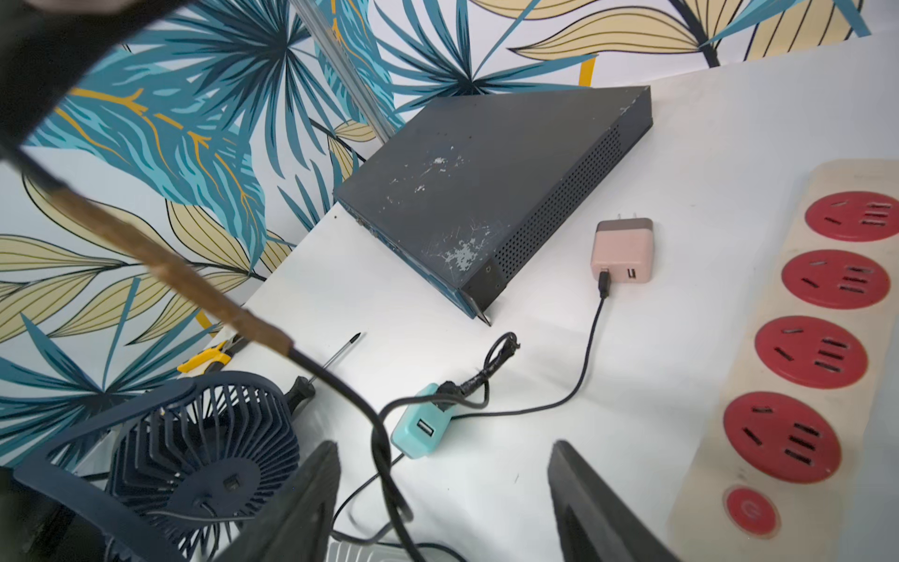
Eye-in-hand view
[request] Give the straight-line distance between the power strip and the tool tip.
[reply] 5.9 inches.
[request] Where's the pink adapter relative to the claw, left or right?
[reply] Right.
